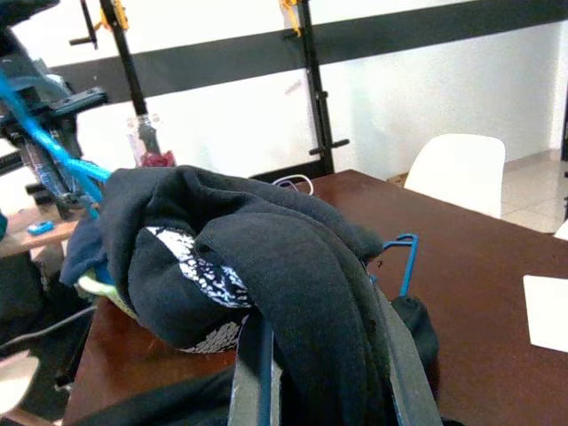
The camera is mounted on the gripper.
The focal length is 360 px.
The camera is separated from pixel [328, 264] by 6.9 cm.
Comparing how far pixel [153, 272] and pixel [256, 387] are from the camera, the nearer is pixel [256, 387].
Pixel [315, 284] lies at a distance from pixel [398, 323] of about 2.3 cm.
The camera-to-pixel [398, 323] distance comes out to 7.4 cm.
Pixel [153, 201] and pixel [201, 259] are 3.3 cm apart.
